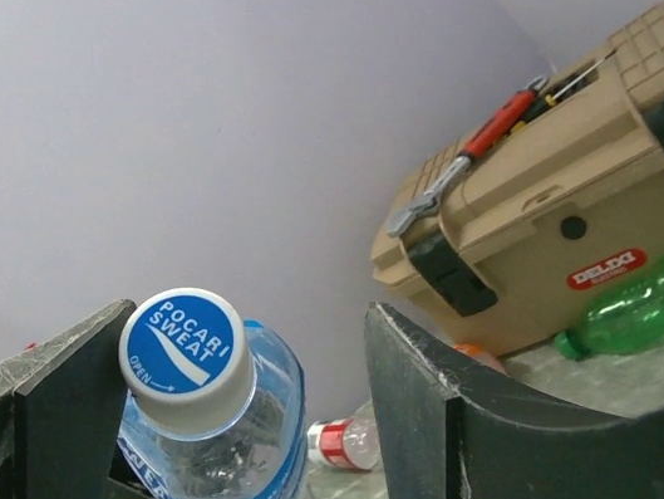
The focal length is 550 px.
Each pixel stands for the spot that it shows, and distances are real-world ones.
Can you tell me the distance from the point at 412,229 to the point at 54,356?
552 mm

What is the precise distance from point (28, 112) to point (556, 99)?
2.244ft

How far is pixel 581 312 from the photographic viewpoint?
24.88 inches

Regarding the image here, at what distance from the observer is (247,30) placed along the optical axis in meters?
0.787

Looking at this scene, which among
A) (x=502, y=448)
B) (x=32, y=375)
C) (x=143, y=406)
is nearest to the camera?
(x=502, y=448)

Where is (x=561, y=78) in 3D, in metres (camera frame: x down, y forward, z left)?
(-0.197, 0.653, -0.262)

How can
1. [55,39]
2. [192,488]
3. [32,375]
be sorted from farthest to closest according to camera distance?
[55,39] → [192,488] → [32,375]

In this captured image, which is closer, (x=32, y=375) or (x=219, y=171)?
(x=32, y=375)

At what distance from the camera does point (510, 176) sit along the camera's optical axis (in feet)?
1.867

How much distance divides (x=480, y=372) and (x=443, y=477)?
1.9cm

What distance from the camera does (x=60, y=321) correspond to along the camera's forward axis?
766 mm

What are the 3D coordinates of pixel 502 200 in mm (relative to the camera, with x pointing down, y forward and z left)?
(-51, 585, -175)

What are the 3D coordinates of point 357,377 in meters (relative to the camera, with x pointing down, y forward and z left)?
(0.203, 0.878, -0.037)

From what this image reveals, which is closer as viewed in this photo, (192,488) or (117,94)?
(192,488)

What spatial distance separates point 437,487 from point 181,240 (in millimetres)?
749

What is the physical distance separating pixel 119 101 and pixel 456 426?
30.98 inches

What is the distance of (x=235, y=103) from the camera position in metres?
0.793

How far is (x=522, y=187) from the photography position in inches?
22.49

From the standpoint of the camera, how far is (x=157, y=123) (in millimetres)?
770

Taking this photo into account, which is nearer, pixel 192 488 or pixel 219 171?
pixel 192 488

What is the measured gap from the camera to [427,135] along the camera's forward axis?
86.7 cm

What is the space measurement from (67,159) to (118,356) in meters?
0.723

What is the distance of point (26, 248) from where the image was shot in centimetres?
74.6
